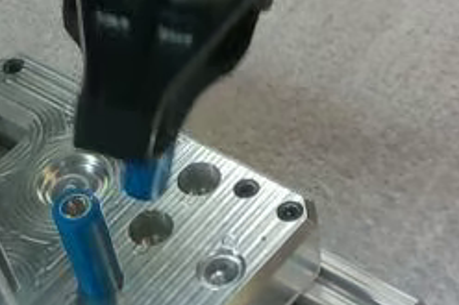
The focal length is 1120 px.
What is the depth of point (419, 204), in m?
0.485
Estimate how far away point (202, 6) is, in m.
0.289
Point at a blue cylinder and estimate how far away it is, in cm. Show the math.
Position in the image: (78, 220)
Endpoints: (66, 251), (110, 236)
Size in the image = sqrt((110 - 66)**2 + (251 - 236)**2) = 46 px
Actual size ~ 1.7 cm
Depth = focal length * actual size / size in the image = 1120 * 1.7 / 46 = 41.4 cm
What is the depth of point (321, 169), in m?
0.508
